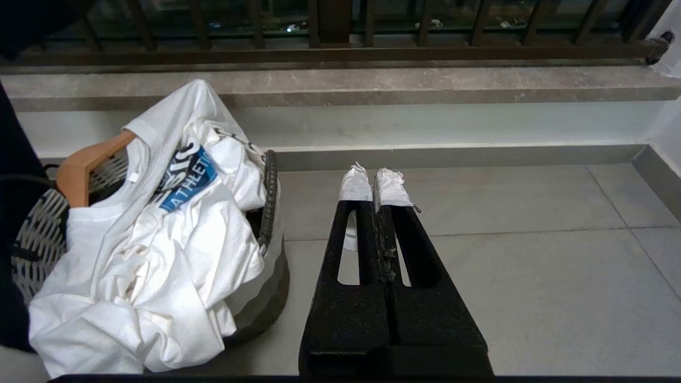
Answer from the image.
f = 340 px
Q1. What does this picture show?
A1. It shows a black two-fingered gripper beside a basket with white clothing on it, near a barred window.

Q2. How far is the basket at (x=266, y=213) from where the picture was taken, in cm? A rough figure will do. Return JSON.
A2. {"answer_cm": 44}

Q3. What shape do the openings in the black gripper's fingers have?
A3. They are long and narrow, tapering toward the fingertips.

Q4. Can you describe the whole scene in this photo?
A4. A white shirt on a wooden hanger is draped over a woven basket on a grey tiled floor. A black gripper with white-wrapped tips reaches in from the bottom of the view. Behind them is a low stone ledge beneath a window with dark bars.

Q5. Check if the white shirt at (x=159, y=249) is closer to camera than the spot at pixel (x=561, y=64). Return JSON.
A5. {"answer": true}

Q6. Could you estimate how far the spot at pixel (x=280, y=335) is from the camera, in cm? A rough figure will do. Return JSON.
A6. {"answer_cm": 70}

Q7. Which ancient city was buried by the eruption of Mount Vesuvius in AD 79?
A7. Pompeii

